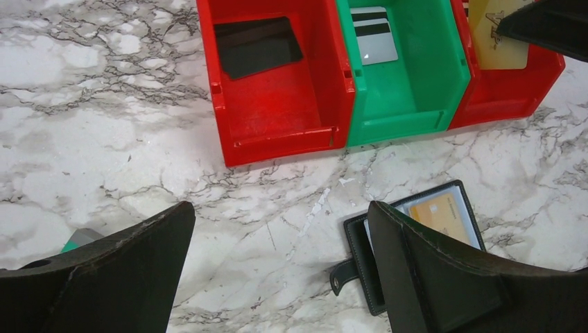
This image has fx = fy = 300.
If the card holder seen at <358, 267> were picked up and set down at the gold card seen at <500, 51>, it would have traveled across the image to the right.
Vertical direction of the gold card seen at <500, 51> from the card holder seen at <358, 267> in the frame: up
